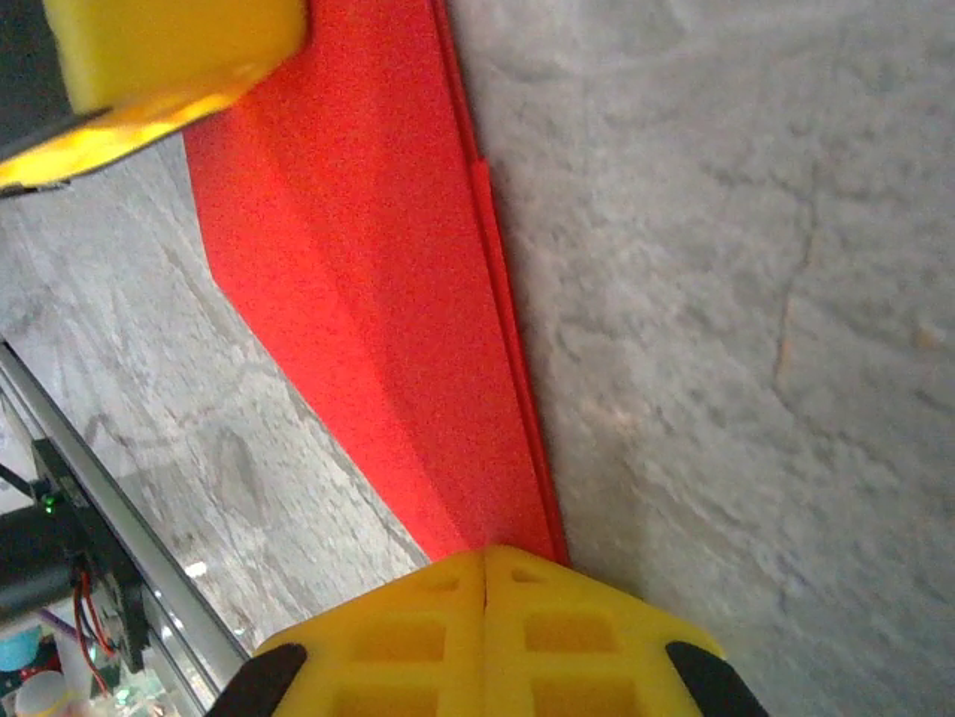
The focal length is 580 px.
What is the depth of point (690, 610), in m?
0.072
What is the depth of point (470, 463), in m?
0.092
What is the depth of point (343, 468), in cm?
12.5
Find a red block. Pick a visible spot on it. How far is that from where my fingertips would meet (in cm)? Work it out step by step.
Where the fingertips would meet: pixel (486, 580), depth: about 9.3 cm
Red block: pixel (343, 179), depth: about 9.9 cm
Forward = object depth - fingertip depth = 9.9 - 9.3 = 0.6 cm
Right of the fingertips: about -2.4 cm
Down from the fingertips: about -6.6 cm
Total distance = sqrt(forward^2 + right^2 + down^2) = sqrt(0.6^2 + (-2.4)^2 + (-6.6)^2) = 7.0 cm
